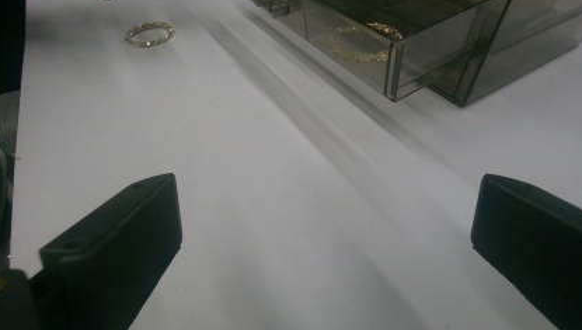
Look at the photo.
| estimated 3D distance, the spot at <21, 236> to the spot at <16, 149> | 74mm. |
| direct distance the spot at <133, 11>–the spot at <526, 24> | 355mm. |
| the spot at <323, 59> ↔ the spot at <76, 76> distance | 200mm. |
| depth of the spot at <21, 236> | 149mm. |
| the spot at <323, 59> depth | 241mm. |
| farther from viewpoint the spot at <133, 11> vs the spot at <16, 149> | The spot at <133, 11>. |
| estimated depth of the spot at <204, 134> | 191mm. |
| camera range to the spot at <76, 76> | 247mm. |
